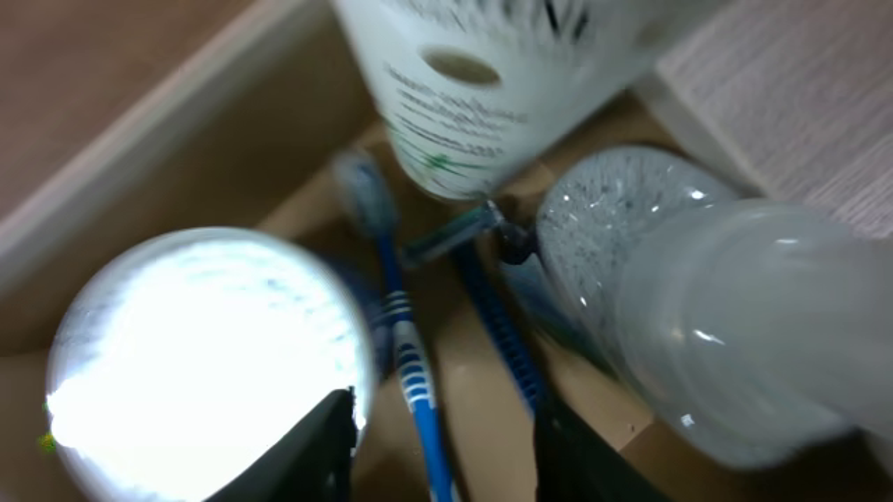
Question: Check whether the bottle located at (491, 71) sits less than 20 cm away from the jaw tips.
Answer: yep

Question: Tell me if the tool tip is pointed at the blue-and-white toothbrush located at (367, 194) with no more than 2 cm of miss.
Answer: nope

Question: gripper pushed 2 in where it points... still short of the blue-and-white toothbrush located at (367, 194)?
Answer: yep

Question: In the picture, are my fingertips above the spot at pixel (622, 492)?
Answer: yep

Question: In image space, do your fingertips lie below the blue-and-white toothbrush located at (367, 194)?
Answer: yep

